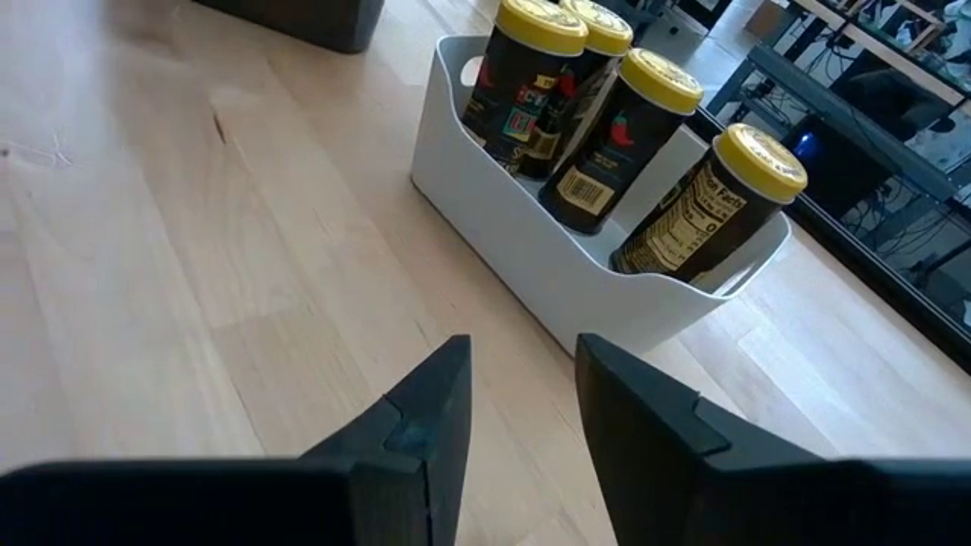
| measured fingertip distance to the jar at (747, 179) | 18.6 centimetres. |
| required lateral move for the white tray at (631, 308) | Right. |
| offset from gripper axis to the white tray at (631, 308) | 5.5 centimetres right, 3.7 centimetres down. |
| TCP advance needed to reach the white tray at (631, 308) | 10.5 centimetres. |
